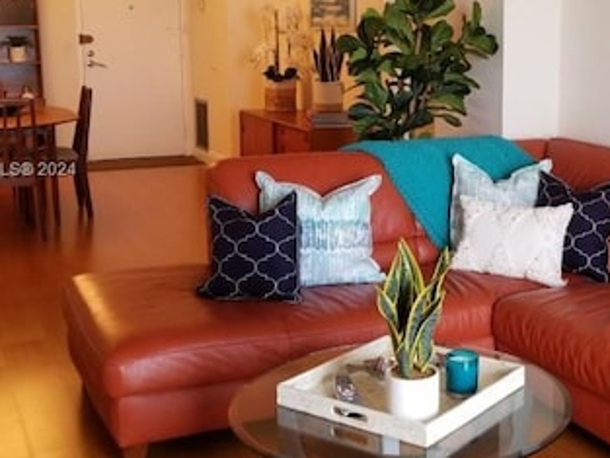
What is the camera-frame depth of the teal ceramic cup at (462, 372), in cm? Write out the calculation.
Opposite edges: (461, 348), (461, 396)
Real size across the line of sight ≈ 10.9 cm
Size in pixels = 396 - 348 = 48 px
Focal length ≈ 980 px
Depth = focal length × real size / size in pixels = 980 × 10.9 / 48 = 222.5 cm
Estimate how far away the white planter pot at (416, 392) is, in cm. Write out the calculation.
Opposite edges: (386, 395), (440, 395)
Real size across the line of sight ≈ 11.5 cm
Size in pixels = 440 - 386 = 54 px
Depth = focal length × real size / size in pixels = 980 × 11.5 / 54 = 208.7 cm
